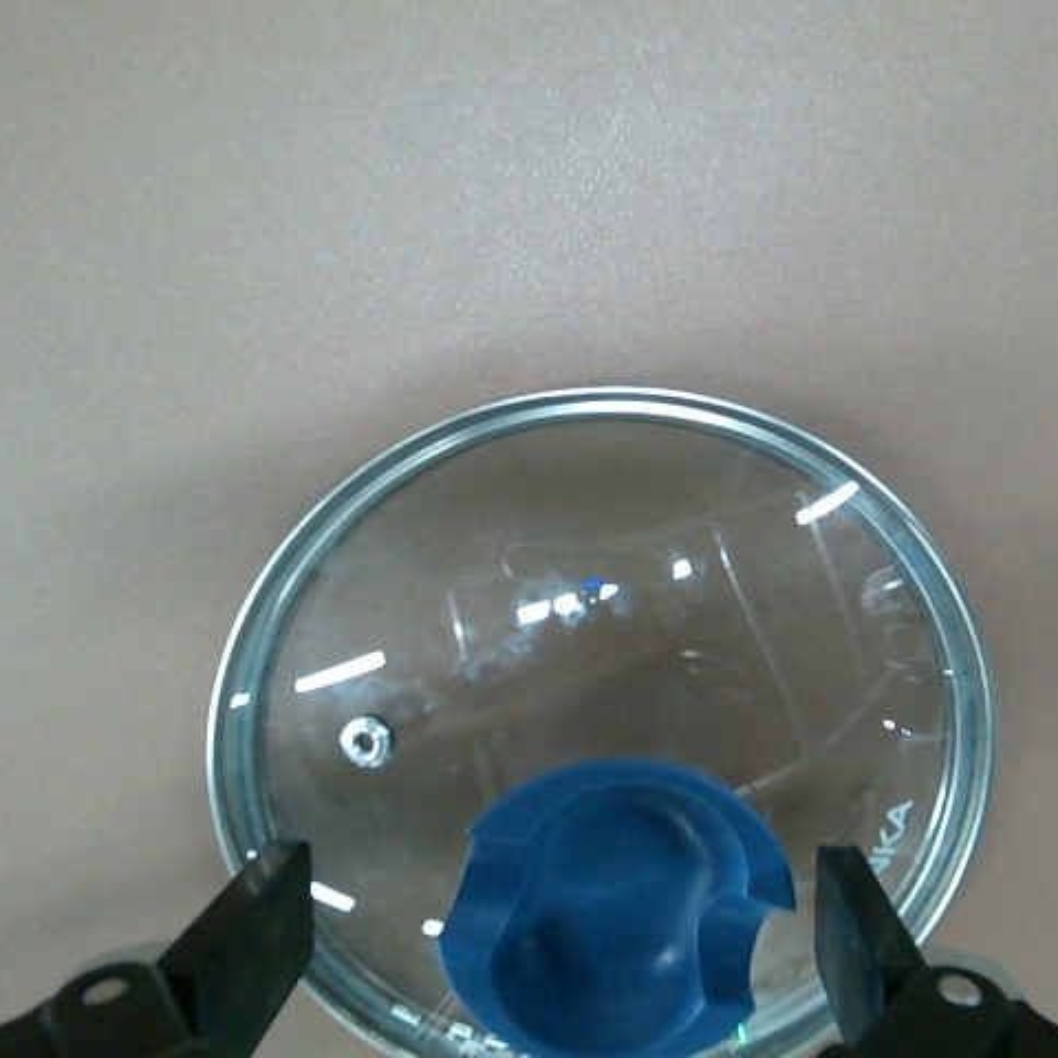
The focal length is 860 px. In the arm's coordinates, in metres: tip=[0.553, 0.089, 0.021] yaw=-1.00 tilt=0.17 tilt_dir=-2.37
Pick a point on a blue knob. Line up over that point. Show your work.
Blue knob: at (629, 915)
Spot straight below the gripper: (568, 861)
Gap right in the picture ~ 0.011 m
Gap up in the picture ~ 0.002 m
Picture right, in the arm's axes = (cos(yaw), sin(yaw)) = (cos(-1.00), sin(-1.00)) = (0.540, -0.841)
Picture up, in the arm's axes = (-sin(yaw), cos(yaw)) = (0.841, 0.540)
Move = gap right * picture right + gap up * picture up = 0.011 * (0.540, -0.841) + 0.002 * (0.841, 0.540) = (0.008, -0.008) m
New position = tip + move = (0.553, 0.089) + (0.008, -0.008) = (0.561, 0.081) m
Distance to move = sqrt(0.008**2 + (-0.008)**2) = 0.011 m
Already lined up (within 0.02 m)? 0.011 < 0.02, so yes
